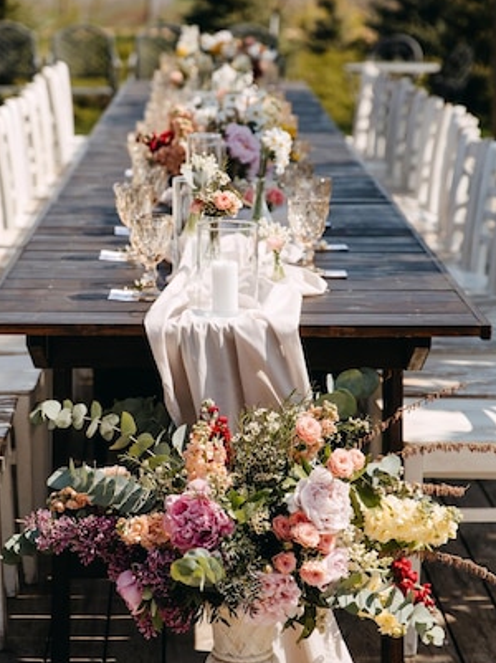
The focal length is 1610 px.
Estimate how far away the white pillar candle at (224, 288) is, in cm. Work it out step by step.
Edges: (224, 259), (224, 317)
Actual span ≈ 13.4 cm
Span in the image = 317 - 259 = 58 px
Distance from the camera = focal length · actual span / span in the image = 1610 · 13.4 / 58 = 372.0 cm
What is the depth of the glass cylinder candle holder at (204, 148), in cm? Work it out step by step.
Edges: (186, 150), (226, 150)
Actual span ≈ 12.2 cm
Span in the image = 226 - 186 = 40 px
Distance from the camera = focal length · actual span / span in the image = 1610 · 12.2 / 40 = 491.1 cm
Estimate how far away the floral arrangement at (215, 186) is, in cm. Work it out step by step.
Edges: (211, 155), (211, 218)
Actual span ≈ 15.7 cm
Span in the image = 218 - 155 = 63 px
Distance from the camera = focal length · actual span / span in the image = 1610 · 15.7 / 63 = 401.2 cm
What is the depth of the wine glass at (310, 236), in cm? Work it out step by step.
Edges: (309, 196), (309, 267)
Actual span ≈ 19.2 cm
Span in the image = 267 - 196 = 71 px
Distance from the camera = focal length · actual span / span in the image = 1610 · 19.2 / 71 = 435.4 cm
